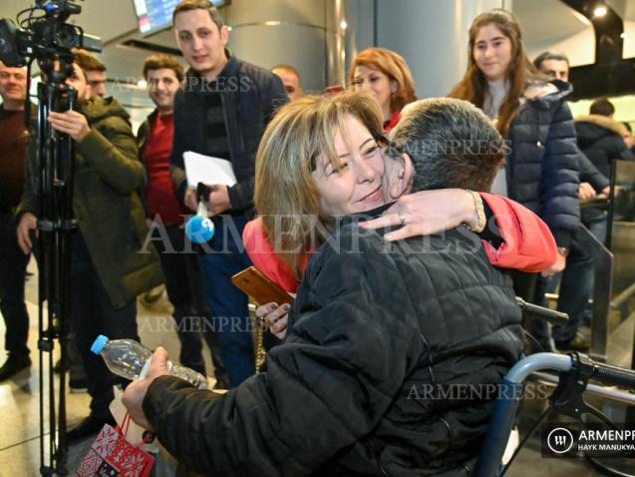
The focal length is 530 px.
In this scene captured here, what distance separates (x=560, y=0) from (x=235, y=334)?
244 inches

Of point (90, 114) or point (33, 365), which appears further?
point (33, 365)

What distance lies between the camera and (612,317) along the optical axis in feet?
8.77

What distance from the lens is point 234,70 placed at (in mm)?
2296

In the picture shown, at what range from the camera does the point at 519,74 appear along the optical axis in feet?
6.71

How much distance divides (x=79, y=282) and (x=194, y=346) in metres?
0.74

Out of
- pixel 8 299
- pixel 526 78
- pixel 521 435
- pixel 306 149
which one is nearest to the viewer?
pixel 306 149

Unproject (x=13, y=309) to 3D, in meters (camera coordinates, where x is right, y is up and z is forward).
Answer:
(-1.72, -0.40, 3.02)

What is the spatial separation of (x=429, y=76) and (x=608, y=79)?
5886 millimetres

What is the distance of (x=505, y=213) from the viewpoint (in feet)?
3.55

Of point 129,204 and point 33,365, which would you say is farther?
point 33,365

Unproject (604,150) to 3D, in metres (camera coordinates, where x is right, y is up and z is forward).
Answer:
(1.92, 0.59, 3.51)

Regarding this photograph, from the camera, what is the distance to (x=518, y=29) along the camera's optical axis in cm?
204

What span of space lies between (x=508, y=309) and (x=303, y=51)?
11.5 ft

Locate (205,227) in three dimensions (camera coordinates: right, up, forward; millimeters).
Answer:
(-435, 45, 2071)

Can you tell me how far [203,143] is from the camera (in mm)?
2336

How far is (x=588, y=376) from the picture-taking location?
835 mm

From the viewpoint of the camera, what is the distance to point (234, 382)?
2323mm

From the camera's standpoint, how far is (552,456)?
214cm

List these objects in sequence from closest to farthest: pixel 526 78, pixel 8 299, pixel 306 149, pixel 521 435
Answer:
1. pixel 306 149
2. pixel 526 78
3. pixel 521 435
4. pixel 8 299

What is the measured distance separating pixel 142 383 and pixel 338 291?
442 millimetres

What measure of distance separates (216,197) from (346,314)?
4.86 ft

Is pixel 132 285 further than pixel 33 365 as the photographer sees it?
No
